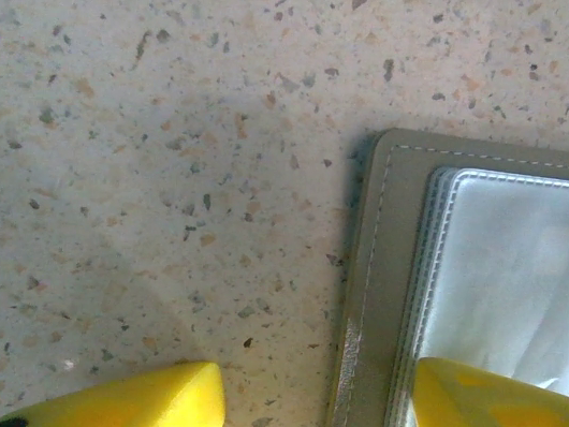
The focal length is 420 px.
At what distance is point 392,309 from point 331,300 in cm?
1.3

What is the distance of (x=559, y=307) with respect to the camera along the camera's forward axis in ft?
0.30

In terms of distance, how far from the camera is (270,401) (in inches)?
3.69

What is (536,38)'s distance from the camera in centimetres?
9.1

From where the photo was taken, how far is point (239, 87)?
0.08 m

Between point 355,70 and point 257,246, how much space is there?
0.136 feet

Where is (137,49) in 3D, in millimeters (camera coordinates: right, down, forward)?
(-27, -30, 78)

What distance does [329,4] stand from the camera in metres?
0.08

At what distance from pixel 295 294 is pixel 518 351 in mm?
54

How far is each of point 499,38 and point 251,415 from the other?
0.10 m

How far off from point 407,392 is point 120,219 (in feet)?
0.23

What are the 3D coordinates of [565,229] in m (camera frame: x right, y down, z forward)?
(0.063, 0.003, 0.089)

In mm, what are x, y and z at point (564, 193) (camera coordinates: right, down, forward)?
(61, -4, 87)

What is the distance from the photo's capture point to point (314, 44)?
8.3 centimetres

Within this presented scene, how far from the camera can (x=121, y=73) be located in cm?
7.8

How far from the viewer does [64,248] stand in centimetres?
8.2

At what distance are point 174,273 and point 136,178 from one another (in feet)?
0.07

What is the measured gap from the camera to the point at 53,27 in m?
0.08
